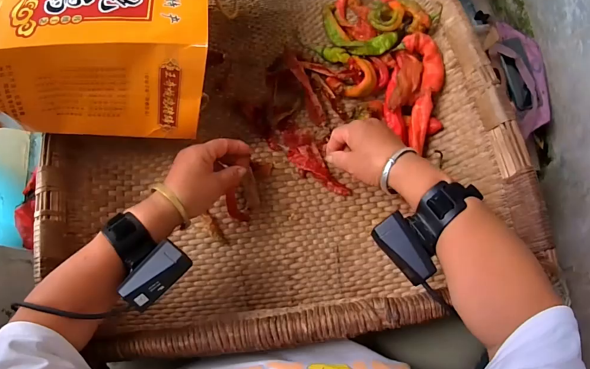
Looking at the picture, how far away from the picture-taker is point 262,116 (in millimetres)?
480

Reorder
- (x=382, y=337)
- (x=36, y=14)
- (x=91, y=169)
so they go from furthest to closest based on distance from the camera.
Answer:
(x=91, y=169) > (x=382, y=337) > (x=36, y=14)

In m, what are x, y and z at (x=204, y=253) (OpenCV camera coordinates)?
(-0.114, 0.089, 0.449)

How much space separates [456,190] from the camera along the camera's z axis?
0.31m

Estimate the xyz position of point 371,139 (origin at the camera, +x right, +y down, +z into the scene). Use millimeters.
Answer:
(77, -44, 359)

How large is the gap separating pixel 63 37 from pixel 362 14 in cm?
42.3

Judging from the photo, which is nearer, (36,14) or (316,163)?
(36,14)

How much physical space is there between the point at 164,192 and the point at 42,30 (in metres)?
0.21

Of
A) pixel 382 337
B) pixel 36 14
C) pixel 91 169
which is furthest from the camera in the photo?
pixel 91 169

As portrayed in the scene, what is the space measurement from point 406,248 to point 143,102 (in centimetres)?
30.3

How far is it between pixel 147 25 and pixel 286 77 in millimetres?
228

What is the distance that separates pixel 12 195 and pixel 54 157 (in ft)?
1.86

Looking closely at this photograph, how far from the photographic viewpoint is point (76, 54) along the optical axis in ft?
0.94

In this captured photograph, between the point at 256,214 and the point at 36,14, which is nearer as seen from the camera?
the point at 36,14

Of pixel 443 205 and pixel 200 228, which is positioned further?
pixel 200 228

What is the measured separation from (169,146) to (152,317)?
0.782ft

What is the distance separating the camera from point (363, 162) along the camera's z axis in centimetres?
36.4

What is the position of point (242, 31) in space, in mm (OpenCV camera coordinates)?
(-75, -238, 532)

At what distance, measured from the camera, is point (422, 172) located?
32.7 centimetres

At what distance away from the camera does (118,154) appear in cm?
46.7

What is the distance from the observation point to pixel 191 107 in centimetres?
37.0

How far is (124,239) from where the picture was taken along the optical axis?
309 millimetres

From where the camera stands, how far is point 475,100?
1.348 ft
